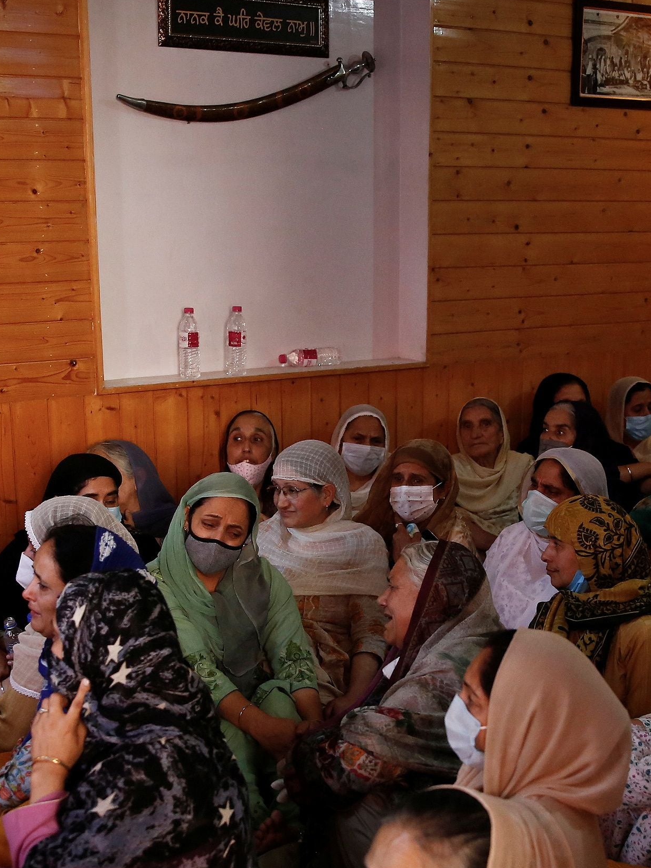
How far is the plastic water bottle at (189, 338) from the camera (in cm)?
523.4
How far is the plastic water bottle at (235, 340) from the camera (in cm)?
537.1
